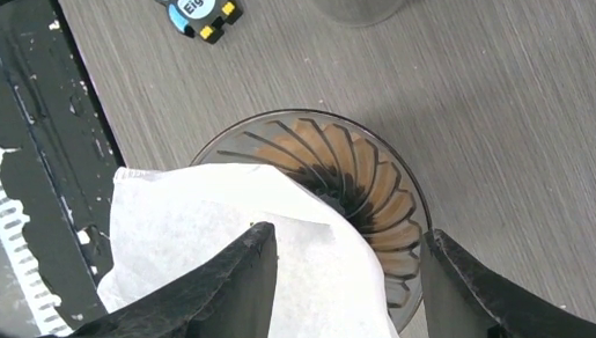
Prompt: is the smoky ribbed dripper at (388, 199) closer than 100mm to the camera
(yes/no)
Response: No.

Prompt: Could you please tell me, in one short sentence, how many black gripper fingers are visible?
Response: There are two black gripper fingers visible.

Prompt: What's the depth to pixel (369, 79)?
Response: 391mm.

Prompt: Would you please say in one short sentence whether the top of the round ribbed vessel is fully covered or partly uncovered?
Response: It is partly uncovered.

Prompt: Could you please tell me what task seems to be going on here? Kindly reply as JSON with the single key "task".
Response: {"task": "placing a white paper filter into a smoky ribbed dripper"}

Prompt: What distance is pixel (41, 163) from the camera at?
Response: 451mm.

Prompt: Please identify which of pixel (536, 257) and the white coffee filter at (208, 222) is nearest the camera.
Response: The white coffee filter at (208, 222).

